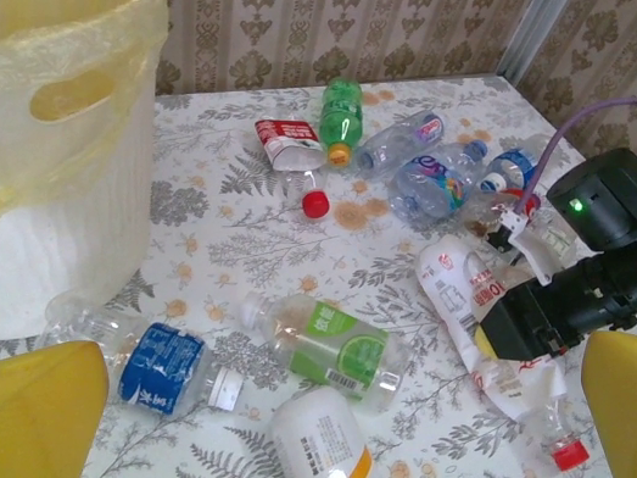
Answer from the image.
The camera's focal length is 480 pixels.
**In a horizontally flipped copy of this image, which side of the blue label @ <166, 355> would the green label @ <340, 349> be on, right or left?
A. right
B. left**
B.

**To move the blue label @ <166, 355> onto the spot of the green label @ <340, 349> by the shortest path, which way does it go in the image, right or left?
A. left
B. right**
B.

